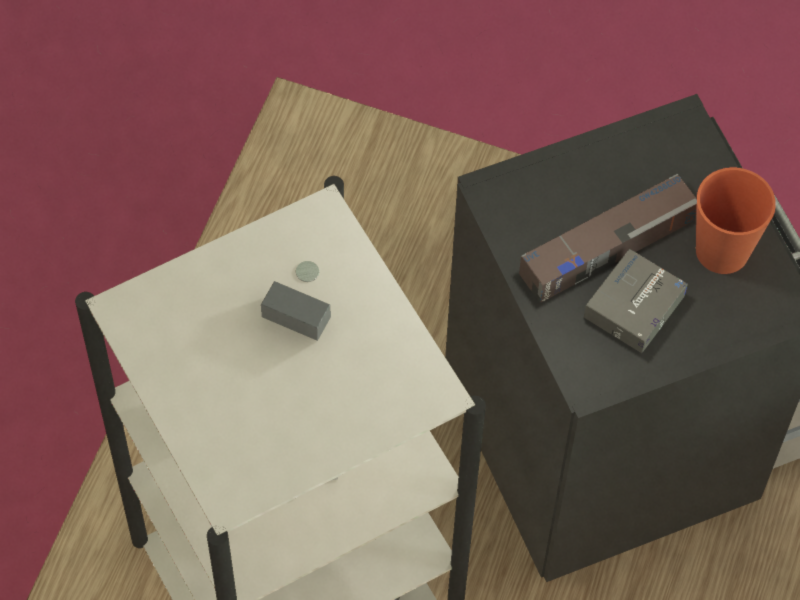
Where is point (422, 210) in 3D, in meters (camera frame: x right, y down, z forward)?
(0.030, -0.119, 2.973)

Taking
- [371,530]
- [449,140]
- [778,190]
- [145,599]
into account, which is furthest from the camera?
[778,190]

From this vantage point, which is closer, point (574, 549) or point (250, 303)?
point (250, 303)

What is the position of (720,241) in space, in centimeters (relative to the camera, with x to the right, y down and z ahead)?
(33.3, -6.1, 233.0)

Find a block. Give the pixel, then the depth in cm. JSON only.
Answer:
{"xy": [295, 310], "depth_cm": 216.9}

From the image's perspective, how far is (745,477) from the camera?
2.687 metres

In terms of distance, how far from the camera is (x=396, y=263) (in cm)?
293.3

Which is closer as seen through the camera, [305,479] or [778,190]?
[305,479]

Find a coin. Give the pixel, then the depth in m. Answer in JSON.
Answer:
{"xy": [307, 271], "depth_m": 2.220}

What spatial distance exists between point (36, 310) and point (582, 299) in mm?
1604

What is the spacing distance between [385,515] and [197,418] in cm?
27.3

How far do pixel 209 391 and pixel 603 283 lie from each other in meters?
0.461

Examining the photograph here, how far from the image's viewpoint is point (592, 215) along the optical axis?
95.89 inches

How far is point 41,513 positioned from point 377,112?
38.49 inches

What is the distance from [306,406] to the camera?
7.056 feet

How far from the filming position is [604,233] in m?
2.379

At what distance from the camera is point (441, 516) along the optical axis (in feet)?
9.063

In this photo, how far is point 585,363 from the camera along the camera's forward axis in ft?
7.707

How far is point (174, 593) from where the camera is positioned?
2.704 metres
